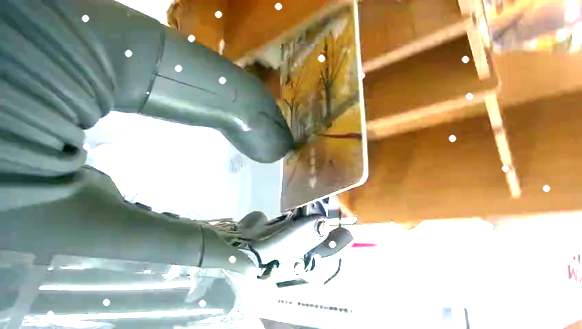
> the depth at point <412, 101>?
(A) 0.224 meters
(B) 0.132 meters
B
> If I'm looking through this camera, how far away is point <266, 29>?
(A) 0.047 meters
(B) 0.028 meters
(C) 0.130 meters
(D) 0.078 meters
C
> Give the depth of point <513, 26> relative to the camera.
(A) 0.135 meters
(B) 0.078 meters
A
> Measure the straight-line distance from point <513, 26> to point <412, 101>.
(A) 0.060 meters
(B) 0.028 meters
A
